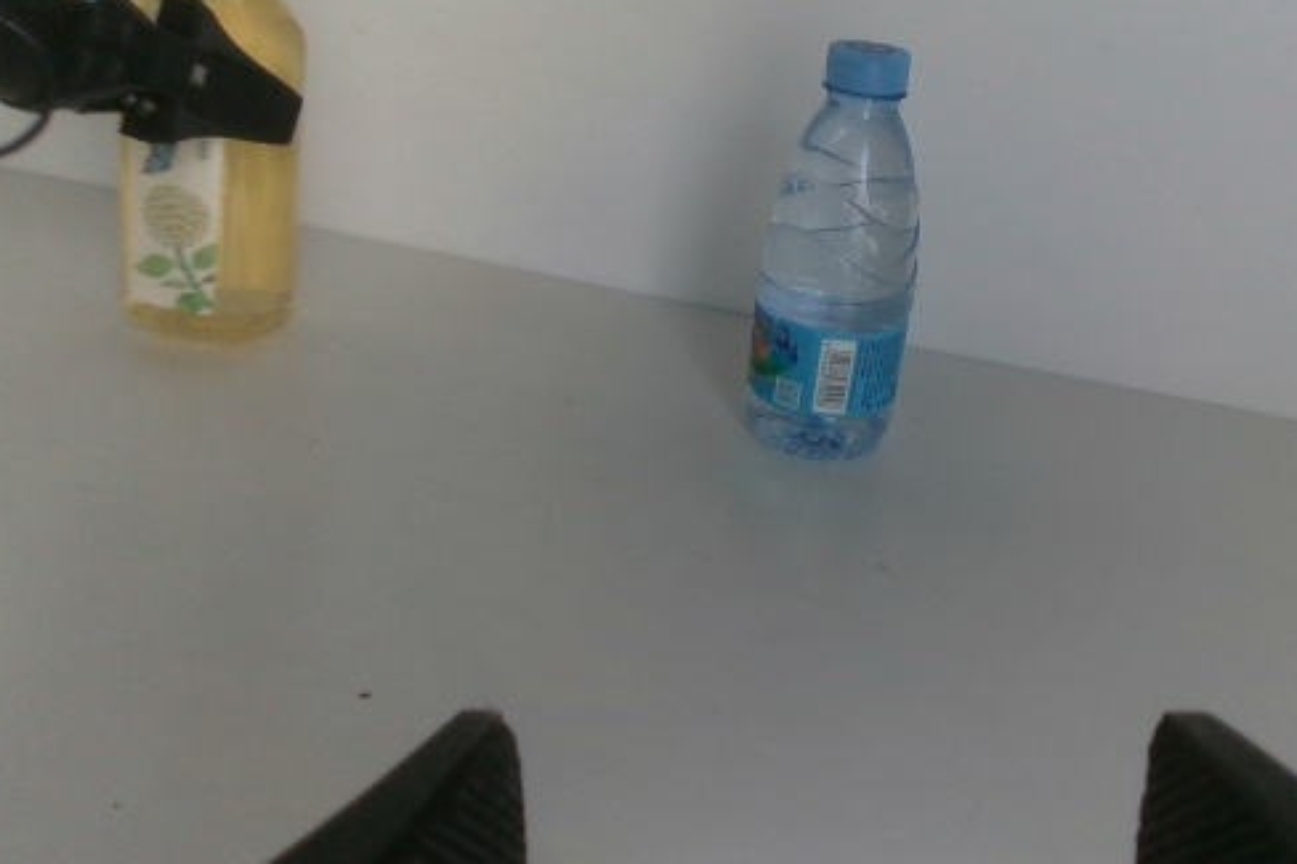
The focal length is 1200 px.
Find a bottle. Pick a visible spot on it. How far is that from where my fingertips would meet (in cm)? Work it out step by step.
Where the fingertips would meet: at (832, 800), depth ≈ 11.9 cm
Bottle: at (838, 275), depth ≈ 48.1 cm
Ahead = object depth − fingertip depth = 48.1 − 11.9 = 36.2 cm
Right of the fingertips ≈ 2.5 cm
Down from the fingertips ≈ -11.3 cm
Distance = √(ahead² + right² + down²) = √(36.2² + 2.5² + (-11.3)²) = 38.0 cm
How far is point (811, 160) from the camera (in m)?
0.477
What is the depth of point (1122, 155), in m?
0.577
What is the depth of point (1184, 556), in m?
0.494
